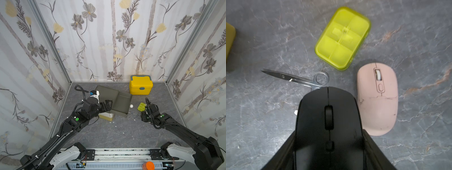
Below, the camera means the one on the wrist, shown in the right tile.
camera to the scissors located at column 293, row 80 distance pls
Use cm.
About 19.0 centimeters
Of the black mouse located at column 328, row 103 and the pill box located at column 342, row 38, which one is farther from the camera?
The pill box
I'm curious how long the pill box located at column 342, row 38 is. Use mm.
About 98 millimeters
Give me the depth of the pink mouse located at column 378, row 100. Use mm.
About 135 millimeters
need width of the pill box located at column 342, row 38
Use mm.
About 68 millimeters
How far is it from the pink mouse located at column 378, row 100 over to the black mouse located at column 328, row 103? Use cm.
About 8.9 centimeters
